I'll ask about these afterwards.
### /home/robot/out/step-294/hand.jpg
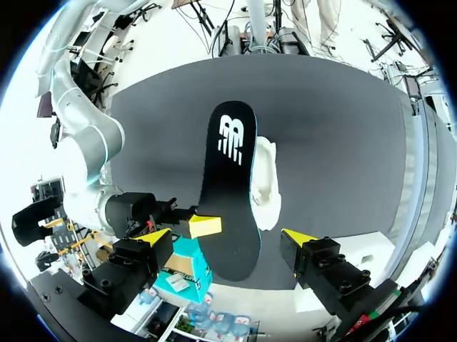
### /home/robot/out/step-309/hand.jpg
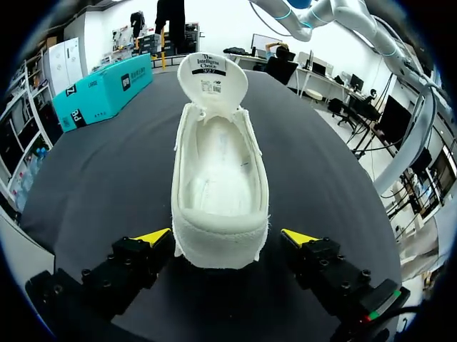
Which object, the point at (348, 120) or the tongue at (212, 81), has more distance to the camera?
the point at (348, 120)

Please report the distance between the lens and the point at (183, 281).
12.8 cm

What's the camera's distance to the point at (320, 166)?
25.7 cm

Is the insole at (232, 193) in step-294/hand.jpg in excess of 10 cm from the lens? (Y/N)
Y

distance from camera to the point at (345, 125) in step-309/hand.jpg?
236.1 cm

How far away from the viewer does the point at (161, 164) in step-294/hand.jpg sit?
55.8 cm

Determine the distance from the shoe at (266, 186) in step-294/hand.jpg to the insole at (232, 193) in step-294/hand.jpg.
24.6 cm

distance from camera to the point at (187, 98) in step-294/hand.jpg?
49.2 cm

